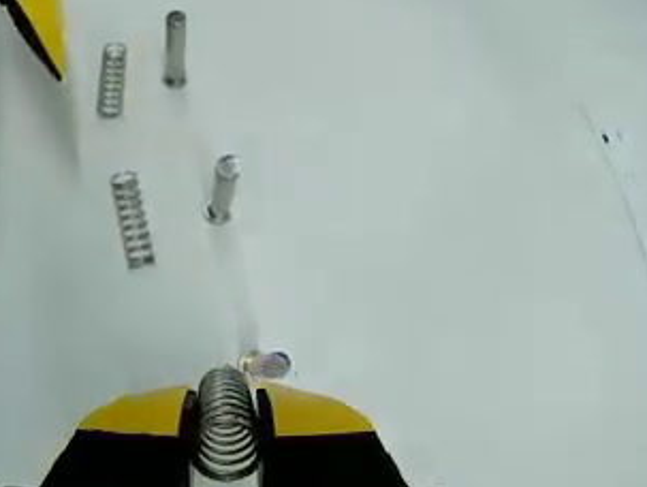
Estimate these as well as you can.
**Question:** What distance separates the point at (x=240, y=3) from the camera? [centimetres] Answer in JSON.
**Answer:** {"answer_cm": 30.1}

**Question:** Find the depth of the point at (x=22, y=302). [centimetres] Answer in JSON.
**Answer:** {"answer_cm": 19.7}

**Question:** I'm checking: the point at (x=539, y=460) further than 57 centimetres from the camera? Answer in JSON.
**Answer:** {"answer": false}

